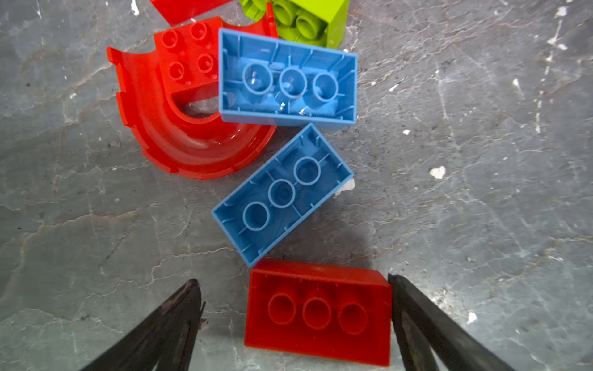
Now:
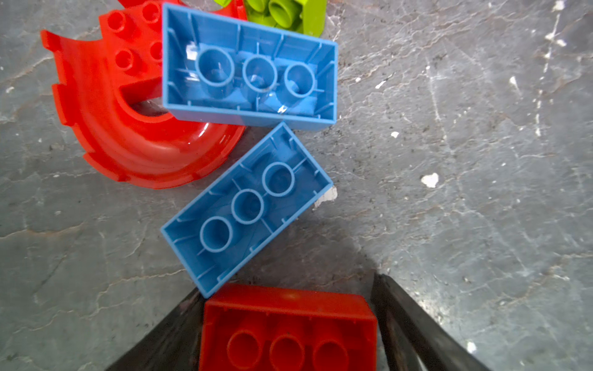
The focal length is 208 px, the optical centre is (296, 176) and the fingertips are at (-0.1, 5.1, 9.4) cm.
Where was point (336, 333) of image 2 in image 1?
[357, 297]
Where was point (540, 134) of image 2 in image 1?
[539, 131]
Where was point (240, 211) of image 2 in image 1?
[274, 198]
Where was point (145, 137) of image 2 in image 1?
[191, 135]
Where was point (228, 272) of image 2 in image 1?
[266, 247]
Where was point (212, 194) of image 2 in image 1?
[252, 183]
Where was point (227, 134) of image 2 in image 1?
[260, 132]
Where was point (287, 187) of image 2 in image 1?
[314, 177]
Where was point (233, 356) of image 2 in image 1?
[273, 314]
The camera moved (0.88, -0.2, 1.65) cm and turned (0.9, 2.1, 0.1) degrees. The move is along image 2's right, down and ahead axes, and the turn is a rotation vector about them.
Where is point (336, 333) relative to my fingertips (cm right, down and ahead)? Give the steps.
Same point in image 1: (357, 297)
Lens distortion: small
Without the rotation = (357, 297) rotated by (-0.9, -2.1, -0.1) degrees = (350, 300)
Parallax in y = 300 - 333 = -33 px
Pixels from centre = 300 - 176 = 124 px
Depth = (focal length · move down - pixels from centre · move ahead) / parallax = (208 · (-0.2) - 124 · 1.65) / (-33) = (-41.6 - 204.6) / (-33) = -246.2 / (-33) = 7.5 cm
Right of the camera ≈ 1.4 cm
Down from the camera ≈ 5.3 cm
From the fingertips = (right, down, depth) - fingertips = (1.4, 5.3, 7.5) - (-0.1, 5.1, 9.4) = (1.5, 0.2, -1.9) cm
Would the fingertips close on that exact spot? yes
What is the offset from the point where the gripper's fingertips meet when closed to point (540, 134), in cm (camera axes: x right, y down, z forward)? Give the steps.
Same point in image 1: (539, 131)
Lens distortion: small
Without the rotation = (539, 131) rotated by (-0.9, -2.1, -0.1) degrees = (521, 136)
Parallax in x = 521 - 540 = -19 px
Pixels from centre = 521 - 296 = 225 px
Depth = (focal length · move right - pixels from centre · move ahead) / parallax = (208 · 0.88 - 225 · 1.65) / (-19) = (183.04 - 371.25) / (-19) = -188.21 / (-19) = 9.9 cm
Right of the camera ≈ 11.6 cm
Down from the camera ≈ -1.8 cm
From the fingertips = (right, down, depth) - fingertips = (11.6, -1.8, 9.9) - (-0.1, 5.1, 9.4) = (11.7, -6.9, 0.5) cm
Would the fingertips close on that exact spot? no
